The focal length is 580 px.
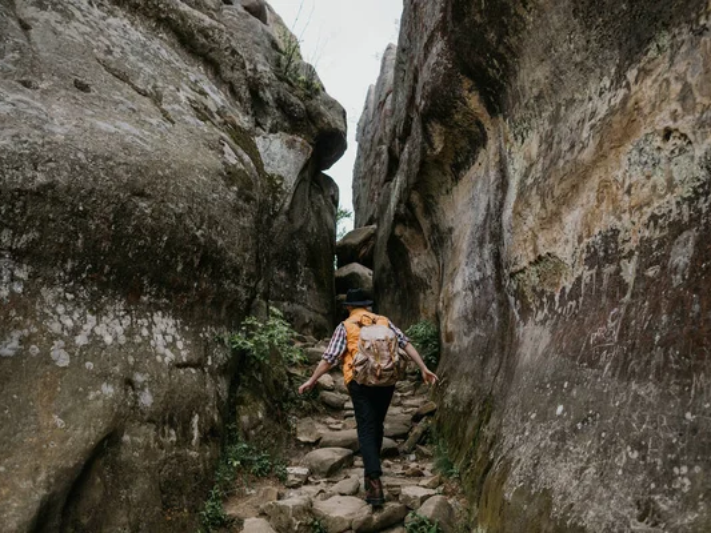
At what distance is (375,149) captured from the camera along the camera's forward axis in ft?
68.6

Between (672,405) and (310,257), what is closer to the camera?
(672,405)

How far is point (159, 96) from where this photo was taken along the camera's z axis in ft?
23.1

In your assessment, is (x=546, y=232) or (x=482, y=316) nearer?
(x=546, y=232)

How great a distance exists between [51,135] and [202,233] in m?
1.70

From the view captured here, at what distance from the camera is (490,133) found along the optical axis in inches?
294

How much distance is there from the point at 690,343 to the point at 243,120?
24.8 feet

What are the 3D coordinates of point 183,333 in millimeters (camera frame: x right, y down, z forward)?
(-1736, 680, 5856)

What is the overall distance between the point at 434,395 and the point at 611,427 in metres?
5.14

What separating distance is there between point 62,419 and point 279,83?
10.2m

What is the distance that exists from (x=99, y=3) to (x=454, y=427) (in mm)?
6863

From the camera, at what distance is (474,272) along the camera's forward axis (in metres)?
7.95

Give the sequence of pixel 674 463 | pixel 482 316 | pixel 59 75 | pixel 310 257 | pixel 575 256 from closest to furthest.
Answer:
pixel 674 463 < pixel 575 256 < pixel 59 75 < pixel 482 316 < pixel 310 257

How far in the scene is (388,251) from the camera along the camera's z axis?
1406 cm

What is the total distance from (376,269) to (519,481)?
11.9 m

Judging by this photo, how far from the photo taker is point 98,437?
458 cm

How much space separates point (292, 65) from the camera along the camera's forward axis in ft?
46.2

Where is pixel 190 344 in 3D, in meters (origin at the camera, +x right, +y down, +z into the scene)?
(-1.68, 0.79, 5.88)

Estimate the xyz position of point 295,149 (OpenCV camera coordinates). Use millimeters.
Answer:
(-1330, -2590, 12822)

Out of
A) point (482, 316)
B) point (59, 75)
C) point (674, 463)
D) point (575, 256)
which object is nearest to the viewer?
point (674, 463)

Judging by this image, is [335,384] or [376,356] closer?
[376,356]

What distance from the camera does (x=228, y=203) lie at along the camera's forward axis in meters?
6.80

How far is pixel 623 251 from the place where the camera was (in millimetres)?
3950
